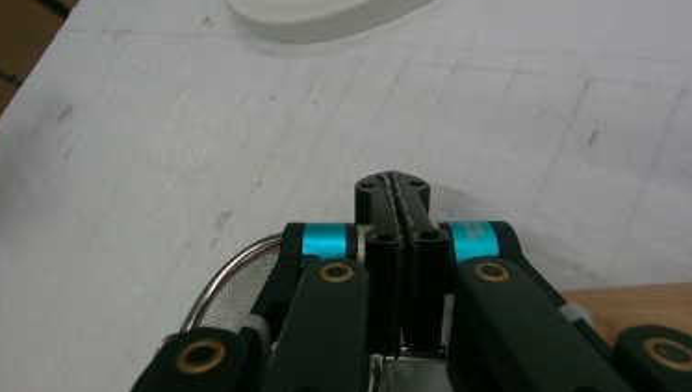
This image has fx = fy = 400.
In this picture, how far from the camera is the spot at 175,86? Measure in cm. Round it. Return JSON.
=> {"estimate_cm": 23}
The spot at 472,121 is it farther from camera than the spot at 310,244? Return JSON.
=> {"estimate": true}
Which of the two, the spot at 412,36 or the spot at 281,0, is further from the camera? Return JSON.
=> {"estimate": "spot at 281,0"}
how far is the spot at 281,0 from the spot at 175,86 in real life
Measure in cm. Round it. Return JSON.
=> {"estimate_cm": 9}
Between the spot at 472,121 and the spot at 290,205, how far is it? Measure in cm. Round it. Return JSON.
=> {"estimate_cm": 7}
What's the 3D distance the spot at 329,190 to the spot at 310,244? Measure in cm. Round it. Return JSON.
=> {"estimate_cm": 5}
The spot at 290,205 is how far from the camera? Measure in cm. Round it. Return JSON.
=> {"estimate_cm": 14}
